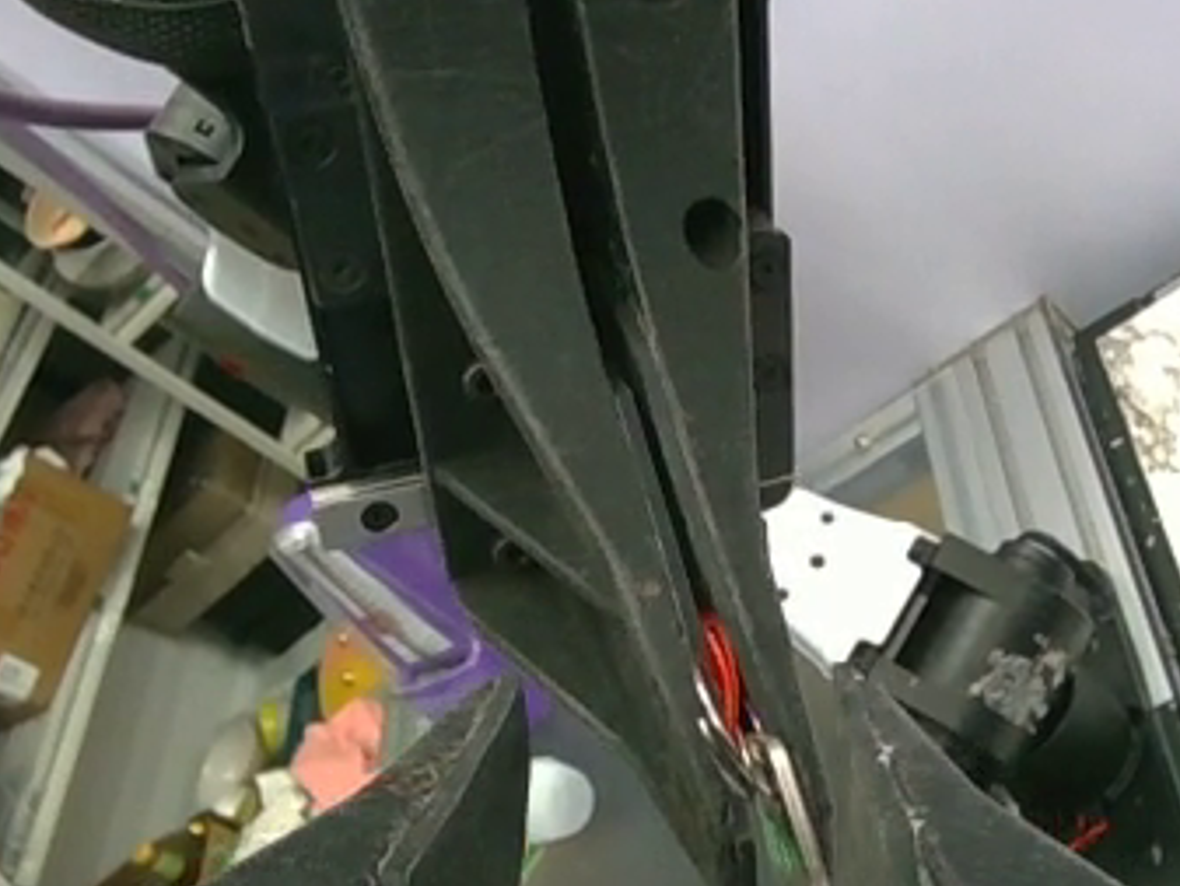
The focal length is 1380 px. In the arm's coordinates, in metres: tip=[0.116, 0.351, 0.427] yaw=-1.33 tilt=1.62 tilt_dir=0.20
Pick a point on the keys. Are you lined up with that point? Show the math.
Keys: at (747, 733)
Going straight down, the gripper lands at: (790, 788)
Offset right in the image ≈ -0.004 m
Offset up in the image ≈ 0.008 m
Image right, in the arm's axes = (cos(yaw), sin(yaw)) = (cos(-1.33), sin(-1.33)) = (0.238, -0.971)
Image up, in the arm's axes = (-sin(yaw), cos(yaw)) = (0.971, 0.238)
Move = offset right × image right + offset up × image up = -0.004 × (0.238, -0.971) + 0.008 × (0.971, 0.238) = (0.007, 0.006) m
Target = tip + move = (0.116, 0.351) + (0.007, 0.006) = (0.123, 0.357) m
Length of the move = √(0.007² + 0.006²) = 0.009 m
Lined up (within 0.02 m)? 0.009 < 0.02, so yes
